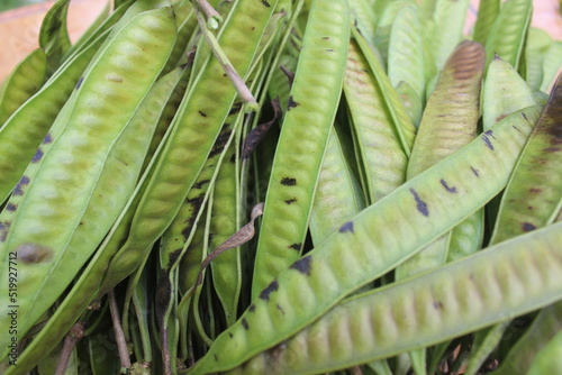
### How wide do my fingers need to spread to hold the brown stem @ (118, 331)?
0.003 metres

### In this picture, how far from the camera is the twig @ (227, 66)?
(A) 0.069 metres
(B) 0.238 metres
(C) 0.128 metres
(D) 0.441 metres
B

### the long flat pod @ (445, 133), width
0.019 metres

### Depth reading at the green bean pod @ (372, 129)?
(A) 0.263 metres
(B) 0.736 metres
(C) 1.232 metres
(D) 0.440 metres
A

